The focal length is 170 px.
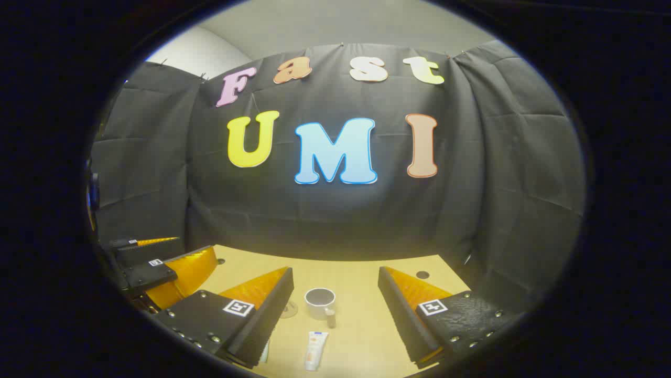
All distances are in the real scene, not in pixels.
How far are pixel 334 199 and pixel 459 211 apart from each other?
22.35 inches

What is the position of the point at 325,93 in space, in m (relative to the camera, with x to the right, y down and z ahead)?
(-0.025, -0.575, 0.632)

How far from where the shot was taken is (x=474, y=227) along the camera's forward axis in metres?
0.608

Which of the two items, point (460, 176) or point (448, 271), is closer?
point (448, 271)

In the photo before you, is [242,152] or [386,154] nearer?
[386,154]

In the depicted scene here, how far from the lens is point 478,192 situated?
0.576 m

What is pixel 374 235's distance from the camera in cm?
68.8

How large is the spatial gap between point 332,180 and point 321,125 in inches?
10.82

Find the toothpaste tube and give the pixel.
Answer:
[315,350]

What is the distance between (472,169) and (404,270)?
57.8 centimetres

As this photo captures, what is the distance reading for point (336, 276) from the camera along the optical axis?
55.9 cm

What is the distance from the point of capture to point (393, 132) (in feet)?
1.962

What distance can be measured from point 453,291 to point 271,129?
102.7 centimetres

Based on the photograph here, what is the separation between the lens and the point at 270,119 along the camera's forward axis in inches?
27.39

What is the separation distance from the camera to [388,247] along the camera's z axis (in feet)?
2.263

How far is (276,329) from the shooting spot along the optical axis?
0.959ft

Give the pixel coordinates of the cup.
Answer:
(320, 303)

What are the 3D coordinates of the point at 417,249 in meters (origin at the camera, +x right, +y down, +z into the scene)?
(0.385, 0.223, 0.683)

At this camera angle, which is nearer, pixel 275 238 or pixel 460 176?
pixel 460 176
